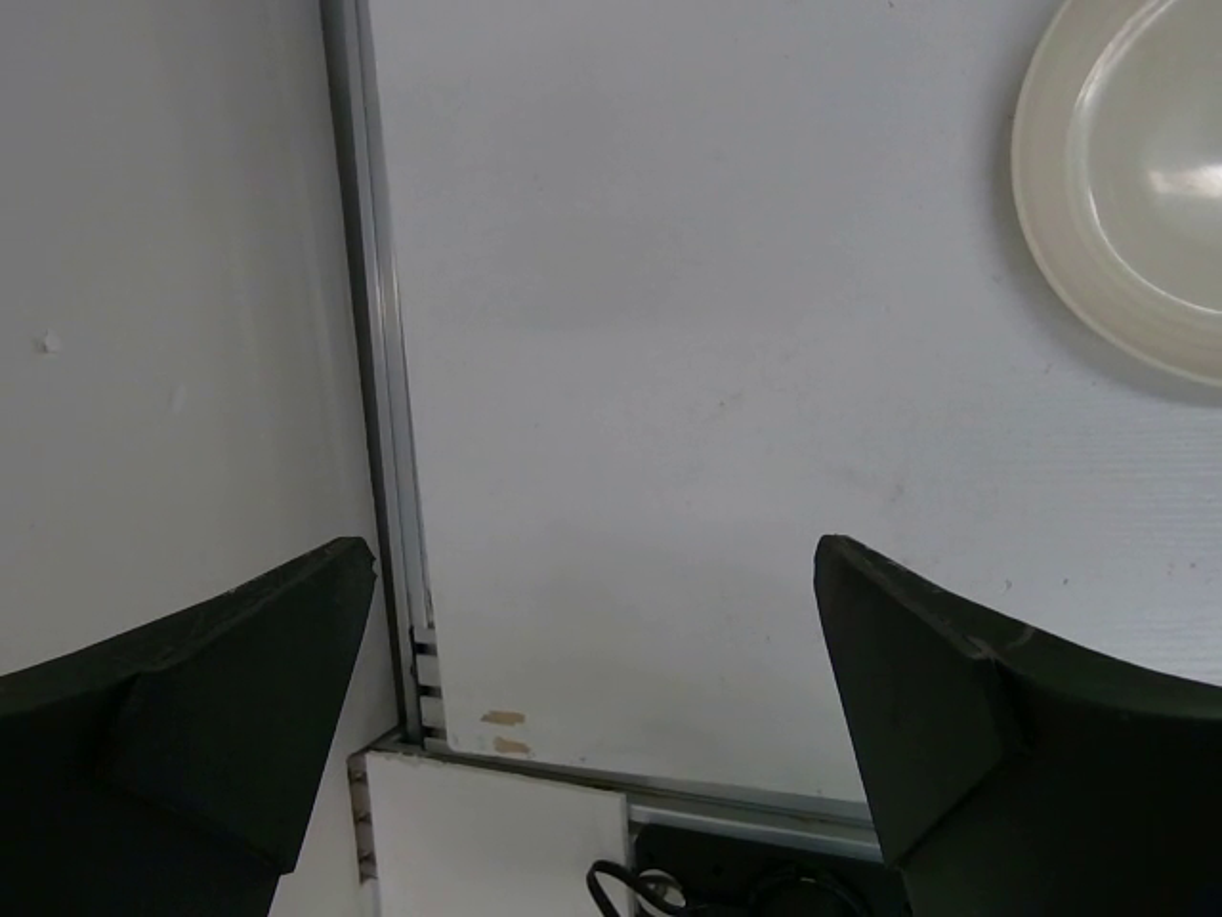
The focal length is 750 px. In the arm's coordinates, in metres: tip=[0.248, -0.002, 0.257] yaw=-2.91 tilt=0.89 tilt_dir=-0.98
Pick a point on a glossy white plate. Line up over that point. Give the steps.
Glossy white plate: at (1117, 125)
Spot straight below the gripper: (801, 467)
Gap right in the picture ≈ 0.129 m
Gap up in the picture ≈ 0.145 m
Picture right, in the arm's axes = (cos(yaw), sin(yaw)) = (cos(-2.91), sin(-2.91)) = (-0.973, -0.230)
Picture up, in the arm's axes = (-sin(yaw), cos(yaw)) = (0.230, -0.973)
Move = gap right × picture right + gap up × picture up = 0.129 × (-0.973, -0.230) + 0.145 × (0.230, -0.973) = (-0.092, -0.171) m
New position = tip + move = (0.248, -0.002) + (-0.092, -0.171) = (0.156, -0.173) m
Length of the move = √((-0.092)² + (-0.171)²) = 0.194 m
Already lined up (within 0.02 m)? 0.194 ≥ 0.02, so no
